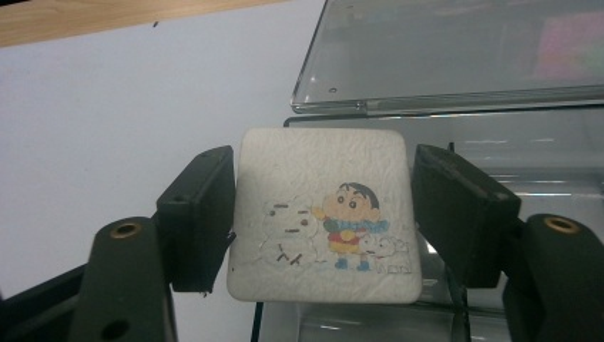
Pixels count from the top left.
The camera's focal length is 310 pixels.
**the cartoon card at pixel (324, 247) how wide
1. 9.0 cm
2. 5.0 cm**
2.

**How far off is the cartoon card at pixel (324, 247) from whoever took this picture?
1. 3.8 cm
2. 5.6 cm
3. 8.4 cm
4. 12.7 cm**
3.

